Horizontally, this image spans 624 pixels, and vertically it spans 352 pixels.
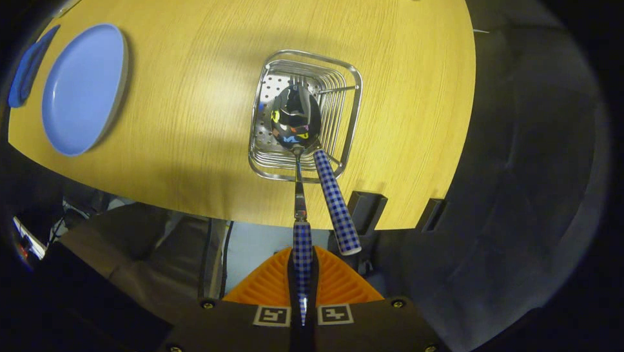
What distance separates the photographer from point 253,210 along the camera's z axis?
0.271 meters

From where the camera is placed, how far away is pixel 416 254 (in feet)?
2.025

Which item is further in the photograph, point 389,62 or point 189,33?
point 389,62

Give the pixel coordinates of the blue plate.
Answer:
(83, 90)

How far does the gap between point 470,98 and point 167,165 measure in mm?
510

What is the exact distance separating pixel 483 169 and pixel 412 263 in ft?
1.401

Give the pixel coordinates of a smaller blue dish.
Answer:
(30, 68)

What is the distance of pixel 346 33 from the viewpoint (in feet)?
0.679

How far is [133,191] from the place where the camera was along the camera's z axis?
0.705 ft

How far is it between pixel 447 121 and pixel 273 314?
1.234ft

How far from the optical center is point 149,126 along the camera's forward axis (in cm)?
19.4

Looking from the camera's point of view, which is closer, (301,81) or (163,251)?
(301,81)

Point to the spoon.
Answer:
(295, 119)

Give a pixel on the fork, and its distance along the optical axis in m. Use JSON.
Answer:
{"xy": [335, 203], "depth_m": 0.144}

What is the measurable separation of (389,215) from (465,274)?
1.503ft

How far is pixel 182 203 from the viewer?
241 mm

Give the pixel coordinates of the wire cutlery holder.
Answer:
(348, 112)

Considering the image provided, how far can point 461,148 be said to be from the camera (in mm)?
329

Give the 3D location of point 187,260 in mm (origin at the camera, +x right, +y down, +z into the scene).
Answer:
(-270, 218, 373)

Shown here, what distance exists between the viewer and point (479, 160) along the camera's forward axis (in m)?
0.448

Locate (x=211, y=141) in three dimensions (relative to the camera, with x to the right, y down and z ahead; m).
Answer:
(-0.116, -0.046, 0.223)

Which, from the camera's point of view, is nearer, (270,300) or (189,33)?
(270,300)
